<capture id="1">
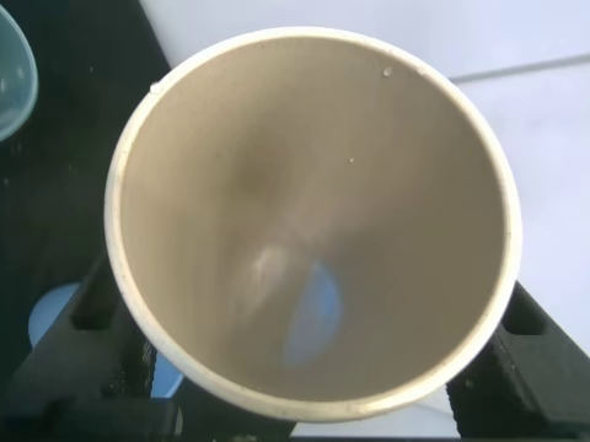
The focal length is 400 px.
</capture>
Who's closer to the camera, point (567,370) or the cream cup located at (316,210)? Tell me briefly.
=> Should be point (567,370).
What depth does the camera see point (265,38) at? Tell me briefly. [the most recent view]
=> Roughly 85 millimeters from the viewpoint.
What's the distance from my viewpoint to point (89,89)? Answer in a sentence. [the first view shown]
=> Point (89,89) sits about 291 millimeters away.
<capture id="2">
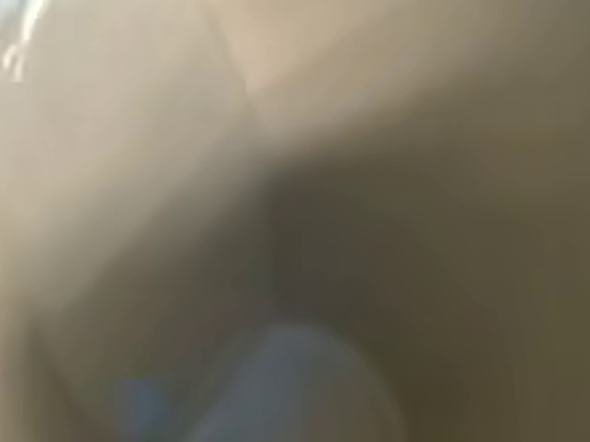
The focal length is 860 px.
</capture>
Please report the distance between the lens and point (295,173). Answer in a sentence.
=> It's roughly 127 millimeters from the lens.
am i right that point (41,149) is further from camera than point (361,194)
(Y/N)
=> N
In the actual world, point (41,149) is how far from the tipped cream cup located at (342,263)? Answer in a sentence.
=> It's about 58 millimeters.
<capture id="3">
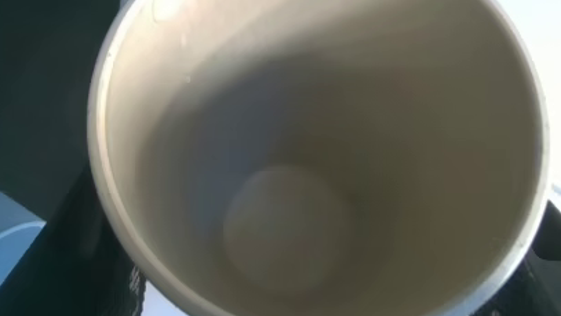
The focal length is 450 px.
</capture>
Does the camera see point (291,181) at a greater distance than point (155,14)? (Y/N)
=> Y
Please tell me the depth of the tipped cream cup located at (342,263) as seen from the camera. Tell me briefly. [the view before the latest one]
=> Close to 137 millimeters.
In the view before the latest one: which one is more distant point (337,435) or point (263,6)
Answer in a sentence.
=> Point (337,435) is the farther one.
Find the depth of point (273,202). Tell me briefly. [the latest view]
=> Approximately 144 millimeters.
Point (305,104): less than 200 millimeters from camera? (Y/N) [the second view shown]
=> Y
